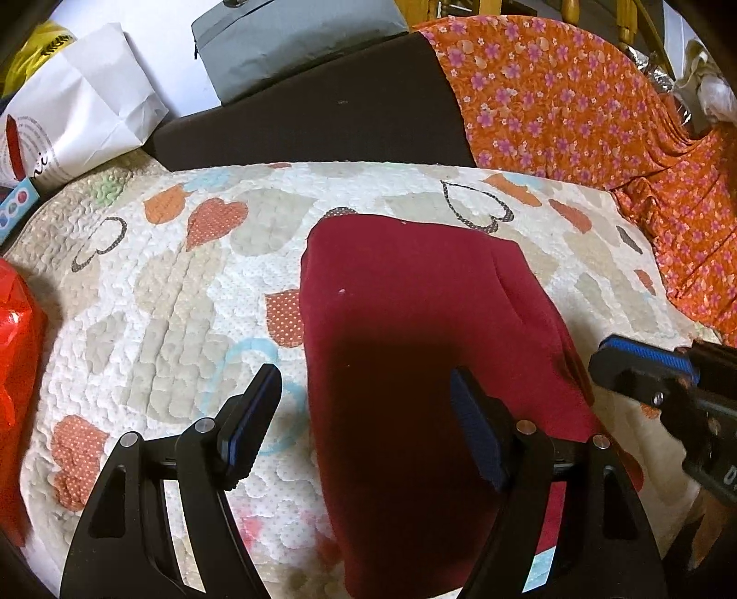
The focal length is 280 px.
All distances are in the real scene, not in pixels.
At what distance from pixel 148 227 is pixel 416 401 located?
0.385 meters

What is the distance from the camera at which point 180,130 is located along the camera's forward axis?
37.6 cm

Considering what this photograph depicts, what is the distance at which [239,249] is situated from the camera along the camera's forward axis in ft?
0.928

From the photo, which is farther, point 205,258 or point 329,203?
point 329,203

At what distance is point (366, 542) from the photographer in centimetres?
10.2

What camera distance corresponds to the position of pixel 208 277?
0.257 meters

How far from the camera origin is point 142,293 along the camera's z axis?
23.3cm

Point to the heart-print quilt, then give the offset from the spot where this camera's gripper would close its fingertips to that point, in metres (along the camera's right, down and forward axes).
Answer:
(175, 295), offset (-0.187, -0.043, 0.108)

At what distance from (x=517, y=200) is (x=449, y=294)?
1.061 ft

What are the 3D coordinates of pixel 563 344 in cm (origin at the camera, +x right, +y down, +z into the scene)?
(13.5, 2.8, 15.8)

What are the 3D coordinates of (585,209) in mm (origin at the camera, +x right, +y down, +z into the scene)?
(432, -185, 412)

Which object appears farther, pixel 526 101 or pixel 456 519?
pixel 526 101

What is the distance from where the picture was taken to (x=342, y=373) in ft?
0.483

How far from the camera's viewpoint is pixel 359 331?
6.35 inches

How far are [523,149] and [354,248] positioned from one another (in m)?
0.478

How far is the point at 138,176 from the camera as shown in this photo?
1.262 ft

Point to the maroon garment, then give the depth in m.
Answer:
(415,332), 0.161 m

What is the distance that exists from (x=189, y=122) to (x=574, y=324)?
66.2 cm

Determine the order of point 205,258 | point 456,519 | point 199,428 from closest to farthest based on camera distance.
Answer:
point 199,428 → point 456,519 → point 205,258
